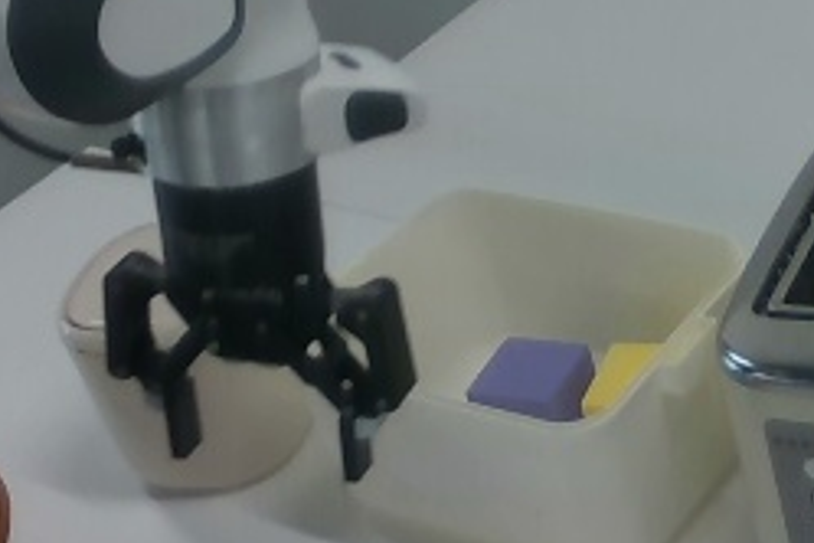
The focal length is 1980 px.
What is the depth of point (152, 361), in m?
0.968
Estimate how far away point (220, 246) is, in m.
0.885
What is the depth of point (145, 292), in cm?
94.9
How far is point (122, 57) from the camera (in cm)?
76.0
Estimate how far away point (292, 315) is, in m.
0.922
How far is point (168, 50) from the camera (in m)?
0.777
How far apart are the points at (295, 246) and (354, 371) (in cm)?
8.1
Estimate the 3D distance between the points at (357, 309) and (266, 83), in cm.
11.9
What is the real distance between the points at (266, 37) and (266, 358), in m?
0.170
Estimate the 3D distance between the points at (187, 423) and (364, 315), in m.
0.136
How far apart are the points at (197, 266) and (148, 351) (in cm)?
10.0
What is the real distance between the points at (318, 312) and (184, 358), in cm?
7.6
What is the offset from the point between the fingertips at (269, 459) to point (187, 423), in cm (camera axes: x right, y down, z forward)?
-4.1, -1.7, 0.5
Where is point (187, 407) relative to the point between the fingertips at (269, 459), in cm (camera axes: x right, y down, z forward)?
-4.1, -2.6, 0.3
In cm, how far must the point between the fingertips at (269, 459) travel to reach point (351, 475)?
5.0
